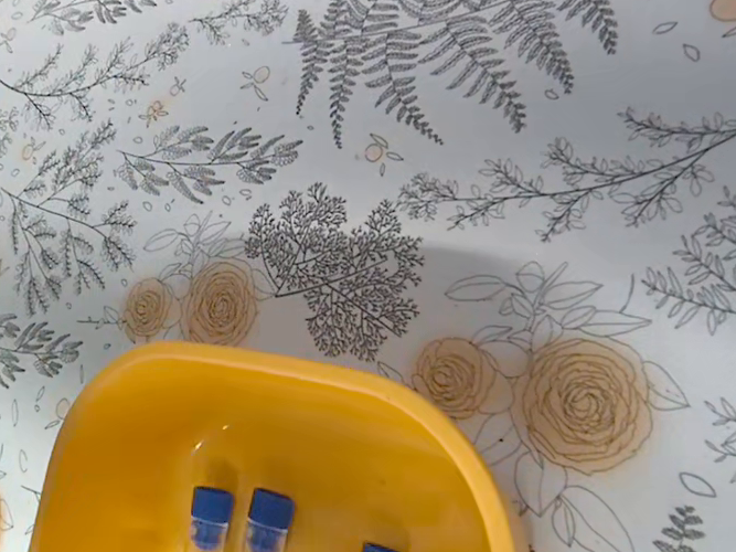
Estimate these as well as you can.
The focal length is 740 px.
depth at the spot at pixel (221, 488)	29.0 cm
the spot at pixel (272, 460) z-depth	28.6 cm
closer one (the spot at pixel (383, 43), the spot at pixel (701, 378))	The spot at pixel (701, 378)
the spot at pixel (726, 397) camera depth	24.4 cm
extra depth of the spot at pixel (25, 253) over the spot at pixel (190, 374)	12.7 cm
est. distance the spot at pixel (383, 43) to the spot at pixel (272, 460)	16.7 cm
